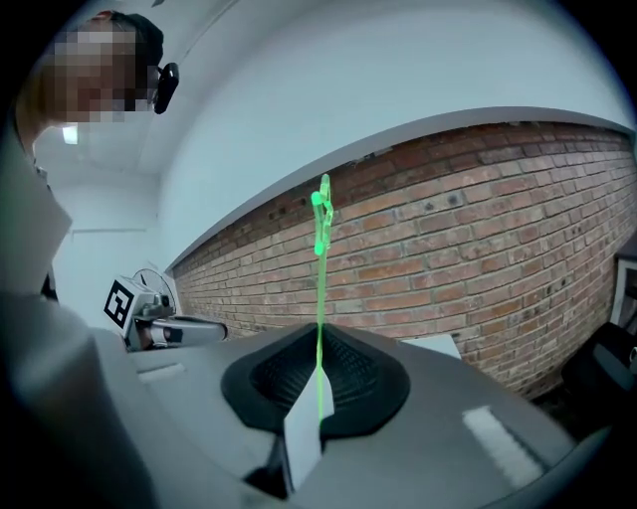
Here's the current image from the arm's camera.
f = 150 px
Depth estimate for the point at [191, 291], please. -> 135.7 centimeters or so.
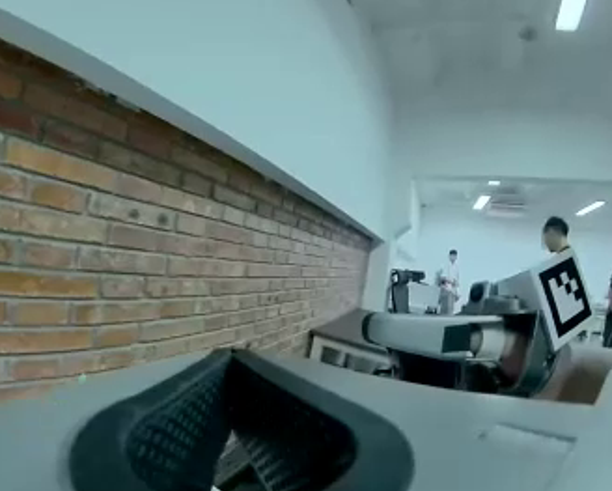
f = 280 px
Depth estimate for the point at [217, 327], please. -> 88.7 centimeters or so.
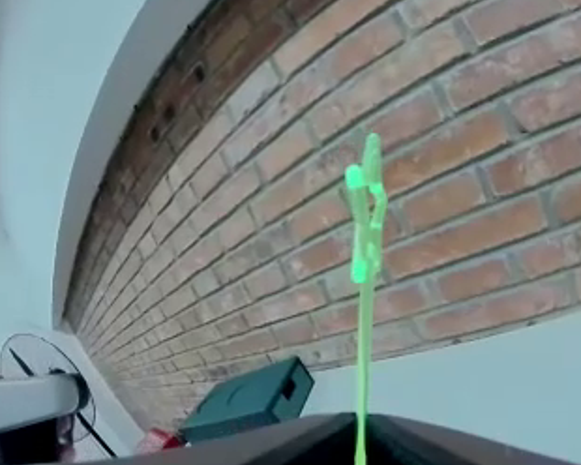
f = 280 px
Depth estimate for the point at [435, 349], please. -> 38.9 centimeters or so.
